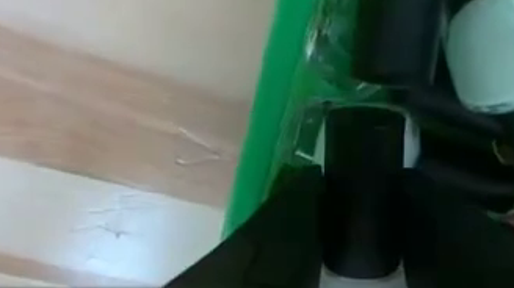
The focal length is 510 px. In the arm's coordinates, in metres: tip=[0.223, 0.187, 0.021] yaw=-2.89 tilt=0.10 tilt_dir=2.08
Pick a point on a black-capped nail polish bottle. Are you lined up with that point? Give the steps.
Black-capped nail polish bottle: pixel (362, 185)
Spot straight below the gripper: (362, 186)
Gap right in the image ~ -0.001 m
Gap up in the image ~ 0.011 m
Image right, in the arm's axes = (cos(yaw), sin(yaw)) = (cos(-2.89), sin(-2.89)) = (-0.969, -0.249)
Image up, in the arm's axes = (-sin(yaw), cos(yaw)) = (0.249, -0.969)
Move = gap right * image right + gap up * image up = -0.001 * (-0.969, -0.249) + 0.011 * (0.249, -0.969) = (0.004, -0.010) m
Goal = tip + move = (0.223, 0.187) + (0.004, -0.010) = (0.227, 0.177) m
Distance to move = sqrt(0.004**2 + (-0.010)**2) = 0.011 m
Lined up (within 0.02 m)? 0.011 < 0.02, so yes
